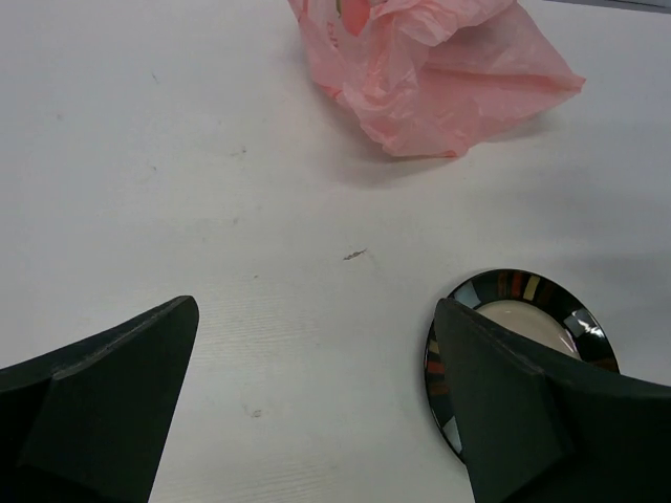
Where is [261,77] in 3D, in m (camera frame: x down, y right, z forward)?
(-0.220, -0.084, 0.494)

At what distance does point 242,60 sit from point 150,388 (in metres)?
0.48

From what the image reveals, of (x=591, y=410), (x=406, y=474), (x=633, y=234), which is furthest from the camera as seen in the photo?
(x=633, y=234)

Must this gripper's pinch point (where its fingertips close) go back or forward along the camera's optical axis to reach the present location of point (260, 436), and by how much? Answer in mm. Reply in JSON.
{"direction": "forward", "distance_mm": 218}

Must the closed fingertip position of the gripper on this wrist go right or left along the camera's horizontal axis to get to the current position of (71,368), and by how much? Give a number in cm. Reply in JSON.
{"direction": "left", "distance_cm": 4.7}

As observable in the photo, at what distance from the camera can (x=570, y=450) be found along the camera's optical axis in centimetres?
6.6

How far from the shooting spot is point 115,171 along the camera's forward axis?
424 mm

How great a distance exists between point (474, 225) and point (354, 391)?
0.24m

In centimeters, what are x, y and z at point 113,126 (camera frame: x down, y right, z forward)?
(-14.3, -23.5, 43.9)

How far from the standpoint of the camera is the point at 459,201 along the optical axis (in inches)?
19.19

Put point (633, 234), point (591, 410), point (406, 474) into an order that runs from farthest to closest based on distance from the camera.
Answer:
point (633, 234)
point (406, 474)
point (591, 410)

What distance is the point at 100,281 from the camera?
0.39m

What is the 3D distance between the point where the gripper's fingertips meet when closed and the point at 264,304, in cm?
26.6

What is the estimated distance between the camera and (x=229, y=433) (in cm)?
36.3

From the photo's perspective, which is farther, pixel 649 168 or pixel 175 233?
pixel 649 168

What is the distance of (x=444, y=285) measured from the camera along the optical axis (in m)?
0.45

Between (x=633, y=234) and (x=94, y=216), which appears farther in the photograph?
(x=633, y=234)

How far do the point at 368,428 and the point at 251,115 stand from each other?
0.36 meters

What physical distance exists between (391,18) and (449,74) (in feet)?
0.55

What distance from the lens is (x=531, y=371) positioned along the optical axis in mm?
78

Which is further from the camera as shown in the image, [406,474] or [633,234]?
[633,234]

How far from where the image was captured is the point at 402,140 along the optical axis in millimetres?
412

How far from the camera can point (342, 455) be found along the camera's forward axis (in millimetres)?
375

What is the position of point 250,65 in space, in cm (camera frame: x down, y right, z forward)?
(-23.5, -9.9, 49.6)

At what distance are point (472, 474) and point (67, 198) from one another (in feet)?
1.44

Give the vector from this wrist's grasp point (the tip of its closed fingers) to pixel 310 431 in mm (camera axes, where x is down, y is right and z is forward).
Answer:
(143, -13, 227)

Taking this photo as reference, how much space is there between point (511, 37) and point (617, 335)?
364 millimetres
